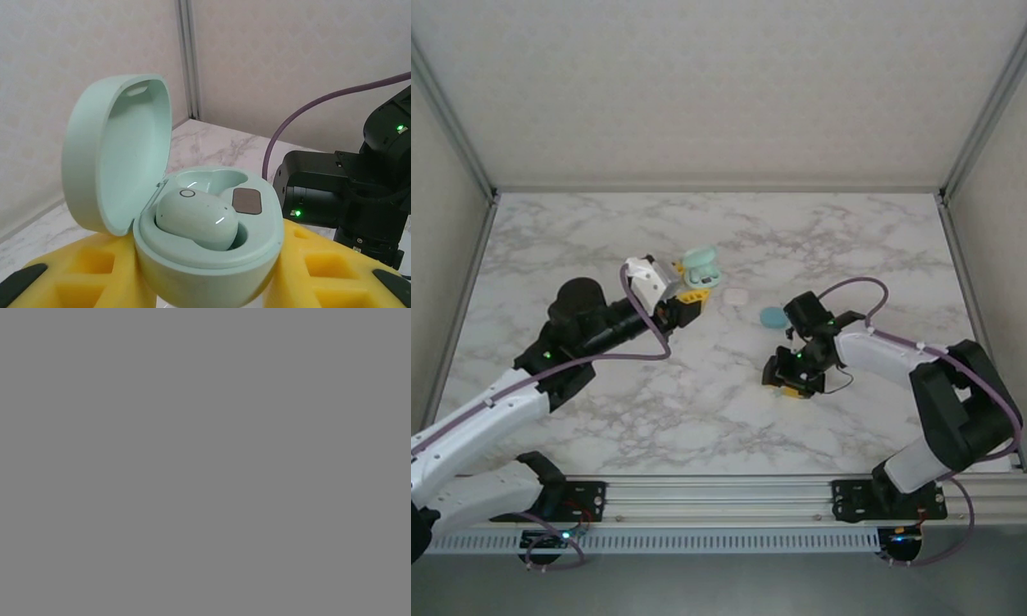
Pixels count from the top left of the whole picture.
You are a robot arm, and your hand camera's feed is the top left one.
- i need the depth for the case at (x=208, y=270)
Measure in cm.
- Somewhere near 5.7cm.
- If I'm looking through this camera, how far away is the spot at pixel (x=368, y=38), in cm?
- Roughly 57.0cm from the viewpoint.
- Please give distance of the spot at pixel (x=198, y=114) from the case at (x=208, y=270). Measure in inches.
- It's about 35.2in.
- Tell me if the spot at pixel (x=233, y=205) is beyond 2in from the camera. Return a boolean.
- True
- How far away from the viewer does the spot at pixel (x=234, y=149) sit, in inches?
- The spot at pixel (x=234, y=149) sits about 28.3in away.
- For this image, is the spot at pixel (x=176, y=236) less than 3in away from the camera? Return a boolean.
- True
